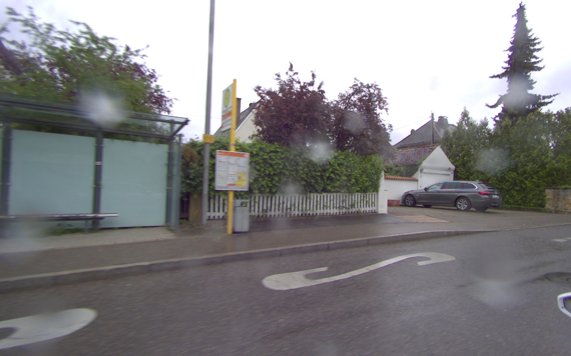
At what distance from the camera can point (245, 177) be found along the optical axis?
6750mm

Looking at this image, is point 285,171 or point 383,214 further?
point 383,214

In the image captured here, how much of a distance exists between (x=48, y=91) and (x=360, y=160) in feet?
28.4

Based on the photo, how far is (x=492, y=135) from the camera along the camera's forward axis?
18.9 meters

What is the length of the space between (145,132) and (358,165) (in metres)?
6.70

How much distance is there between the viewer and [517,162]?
17309mm

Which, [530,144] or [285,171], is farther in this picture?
[530,144]

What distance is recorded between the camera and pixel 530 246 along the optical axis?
6.74 m

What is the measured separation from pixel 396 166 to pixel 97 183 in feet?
58.7

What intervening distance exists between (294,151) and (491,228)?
258 inches

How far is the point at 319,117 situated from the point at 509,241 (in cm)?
616

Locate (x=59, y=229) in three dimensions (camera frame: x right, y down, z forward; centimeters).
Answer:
(-473, 103, 616)

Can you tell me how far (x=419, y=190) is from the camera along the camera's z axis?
16173 mm

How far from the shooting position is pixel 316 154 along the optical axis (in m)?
9.62

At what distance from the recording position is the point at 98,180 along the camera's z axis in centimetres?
658

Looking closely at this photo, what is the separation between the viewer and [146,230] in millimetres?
6942

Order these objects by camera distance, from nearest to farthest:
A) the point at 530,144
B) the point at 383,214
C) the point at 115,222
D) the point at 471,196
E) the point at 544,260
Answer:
the point at 544,260, the point at 115,222, the point at 383,214, the point at 471,196, the point at 530,144

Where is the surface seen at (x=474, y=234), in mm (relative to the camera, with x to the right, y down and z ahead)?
(5261, 1516, 8100)

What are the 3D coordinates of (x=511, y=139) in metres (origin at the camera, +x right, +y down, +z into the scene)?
(13.82, -2.28, 17.87)

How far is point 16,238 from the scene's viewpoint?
18.6ft

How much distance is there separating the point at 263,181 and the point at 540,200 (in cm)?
1668

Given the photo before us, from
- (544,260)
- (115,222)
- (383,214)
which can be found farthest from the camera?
(383,214)

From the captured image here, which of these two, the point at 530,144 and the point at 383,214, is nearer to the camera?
the point at 383,214
